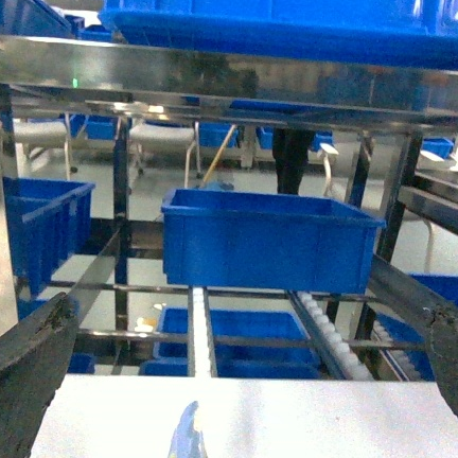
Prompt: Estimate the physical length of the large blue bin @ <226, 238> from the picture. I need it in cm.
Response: about 44.1 cm

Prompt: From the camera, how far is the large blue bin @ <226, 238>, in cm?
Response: about 86.8 cm

